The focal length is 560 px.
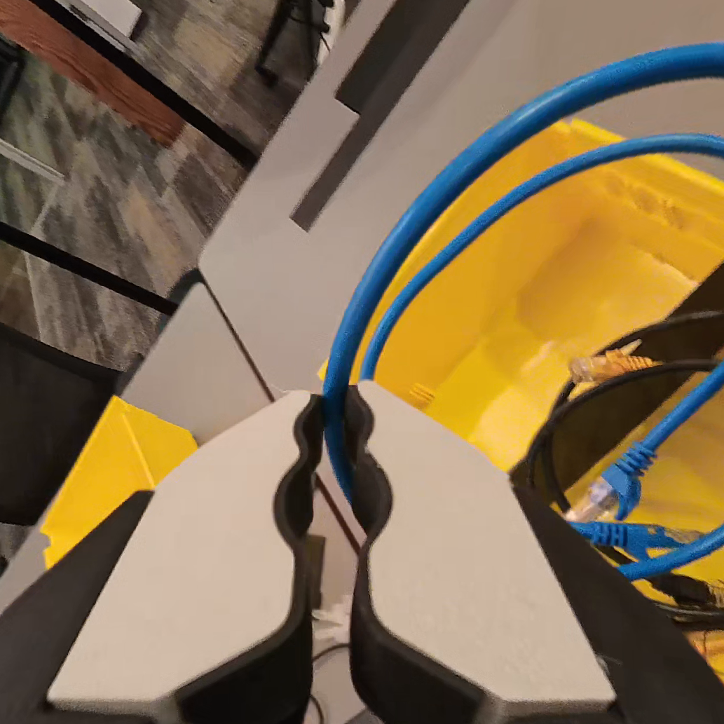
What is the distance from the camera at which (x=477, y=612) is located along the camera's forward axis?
0.070 metres

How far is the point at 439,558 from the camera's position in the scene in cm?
7.8

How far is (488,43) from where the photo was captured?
1.847 feet

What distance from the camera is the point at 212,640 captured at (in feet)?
0.210

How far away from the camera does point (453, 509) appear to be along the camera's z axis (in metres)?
0.088

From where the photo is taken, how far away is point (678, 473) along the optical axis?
0.327 meters

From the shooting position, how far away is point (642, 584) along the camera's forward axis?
0.959 feet

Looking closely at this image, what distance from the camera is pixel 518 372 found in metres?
0.416

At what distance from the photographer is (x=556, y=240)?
1.382ft

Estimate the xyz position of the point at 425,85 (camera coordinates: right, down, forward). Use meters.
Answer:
(0.059, -0.260, 0.601)
